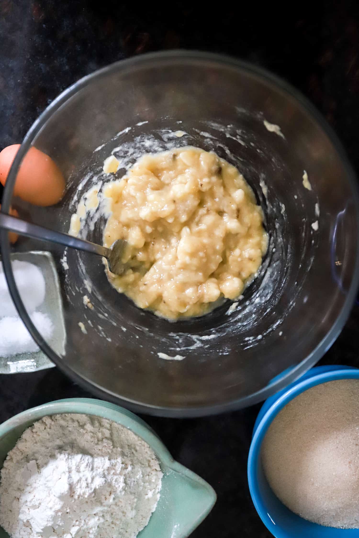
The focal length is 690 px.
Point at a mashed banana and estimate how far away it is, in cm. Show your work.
Location: (184, 231)
Edge pixels: (176, 149), (192, 315)
Size in pixels = √((192 − 176)² + (315 − 149)²) = 167 px
Actual size ≈ 12.0 cm
Distance = focal length × actual size / size in pixels = 690 × 12.0 / 167 = 49.6 cm
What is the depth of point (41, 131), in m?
0.42
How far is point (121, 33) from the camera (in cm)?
53.9
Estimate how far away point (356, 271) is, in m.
0.43
